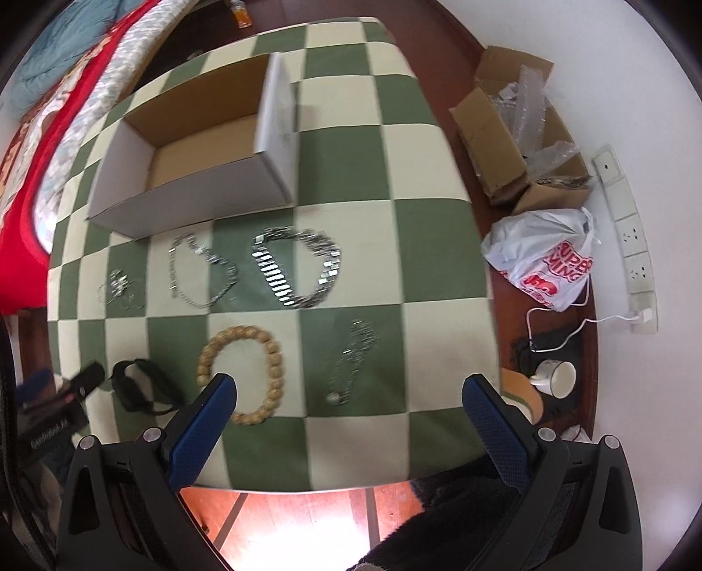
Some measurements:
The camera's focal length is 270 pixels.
What's the distance to the open white cardboard box from the camera position? (Unit: centimeters) Answer in a sentence. Don't guess: give "None" if it isn't shown.
Relative to the camera, the open white cardboard box sits at a depth of 16.5 centimeters.

Farther one, the mug or point x=422, y=366? Answer in a sentence. Don't guess: give "None" if it isn't shown.
Of the mug and point x=422, y=366, the more remote from the camera is the mug.

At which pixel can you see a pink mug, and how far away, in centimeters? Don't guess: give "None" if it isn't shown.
None

Check whether the camera can see a white shopping bag.
Yes

